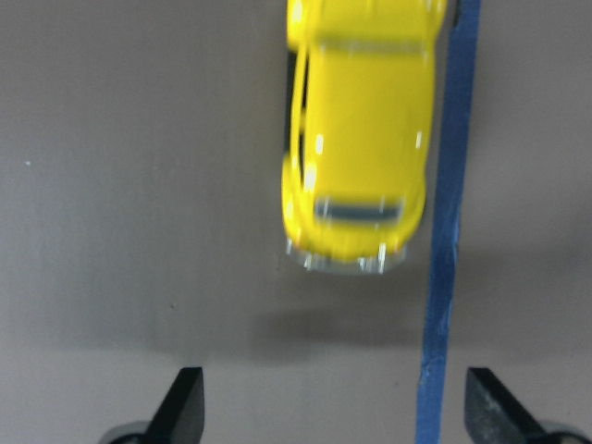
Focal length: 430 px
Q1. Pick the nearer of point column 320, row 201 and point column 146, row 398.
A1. point column 320, row 201

